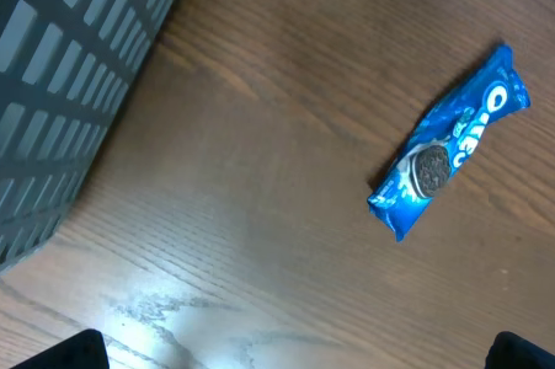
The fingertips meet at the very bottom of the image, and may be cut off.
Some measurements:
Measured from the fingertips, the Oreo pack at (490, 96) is 323 millimetres away.
